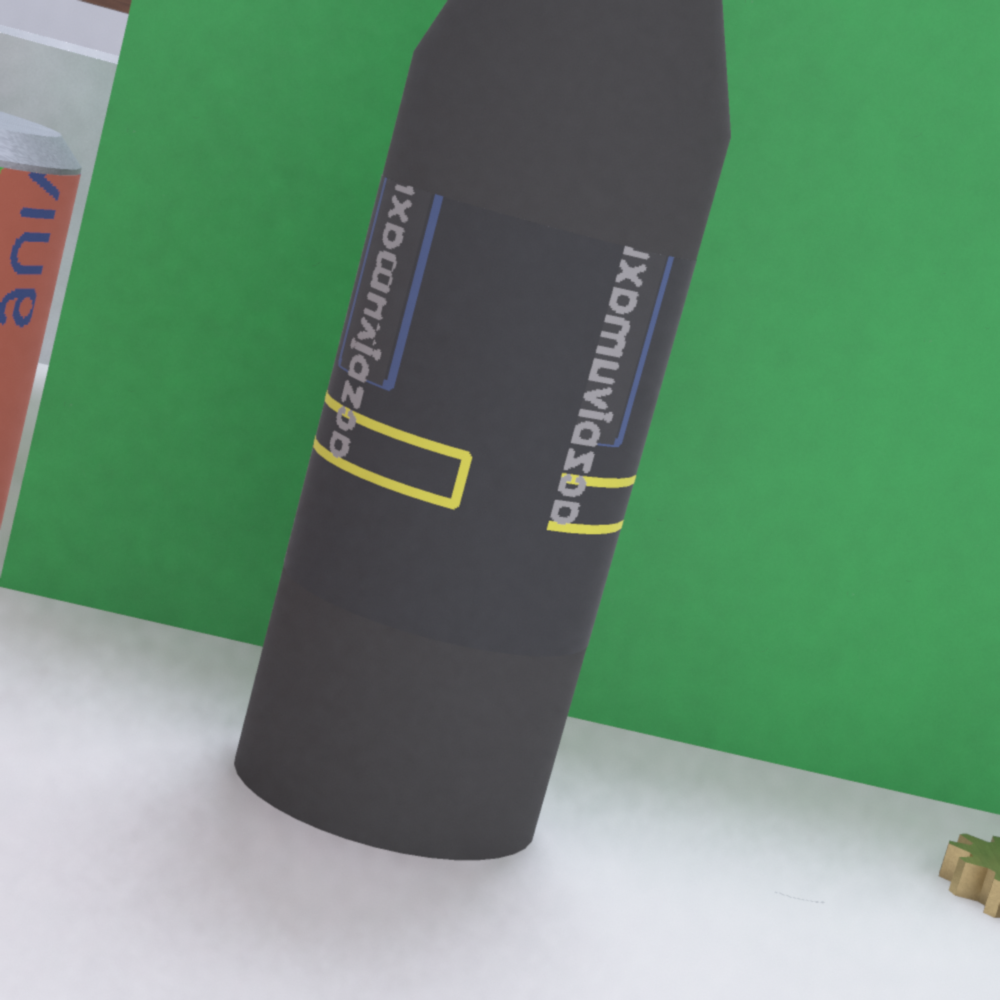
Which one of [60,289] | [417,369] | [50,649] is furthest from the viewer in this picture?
[60,289]

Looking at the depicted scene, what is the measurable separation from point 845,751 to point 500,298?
19.2 centimetres

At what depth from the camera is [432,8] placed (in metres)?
0.45

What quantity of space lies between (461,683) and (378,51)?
0.16m

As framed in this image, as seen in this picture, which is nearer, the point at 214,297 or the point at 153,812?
the point at 153,812

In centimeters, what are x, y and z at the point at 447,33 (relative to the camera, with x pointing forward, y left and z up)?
(35.6, 0.9, 8.1)

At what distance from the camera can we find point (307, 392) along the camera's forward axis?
0.46 meters

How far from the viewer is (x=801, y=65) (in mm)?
459

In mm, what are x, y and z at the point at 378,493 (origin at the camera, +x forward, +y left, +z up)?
(360, 21, 1)

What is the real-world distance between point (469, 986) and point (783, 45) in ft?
0.77

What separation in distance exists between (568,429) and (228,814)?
0.300 feet

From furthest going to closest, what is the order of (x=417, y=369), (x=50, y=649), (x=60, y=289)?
(x=60, y=289) > (x=50, y=649) > (x=417, y=369)

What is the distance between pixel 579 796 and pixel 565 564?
0.264 feet

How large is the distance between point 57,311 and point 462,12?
43.9cm

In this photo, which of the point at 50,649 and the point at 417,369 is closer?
the point at 417,369

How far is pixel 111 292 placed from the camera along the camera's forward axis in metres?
0.45

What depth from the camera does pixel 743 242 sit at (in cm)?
46.6

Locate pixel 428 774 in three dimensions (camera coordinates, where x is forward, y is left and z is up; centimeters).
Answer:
(36.5, 1.3, -4.9)

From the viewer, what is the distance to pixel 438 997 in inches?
12.28

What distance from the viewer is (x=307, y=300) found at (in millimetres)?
459

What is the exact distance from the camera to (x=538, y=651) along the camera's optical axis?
0.37 meters

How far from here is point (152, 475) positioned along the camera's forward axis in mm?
463
